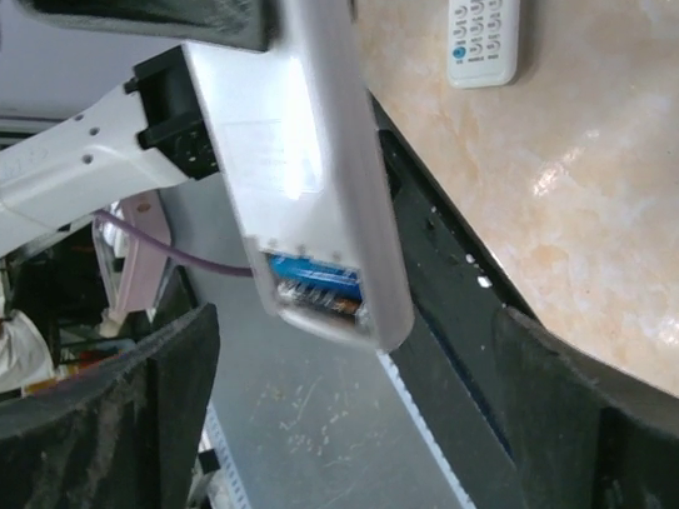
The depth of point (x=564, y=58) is 28.4 centimetres.
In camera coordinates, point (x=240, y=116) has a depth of 14.2 centimetres.
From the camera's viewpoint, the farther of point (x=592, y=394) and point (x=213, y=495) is point (x=213, y=495).
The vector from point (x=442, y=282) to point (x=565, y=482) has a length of 28.0 centimetres.
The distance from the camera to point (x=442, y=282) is 37.2 centimetres.
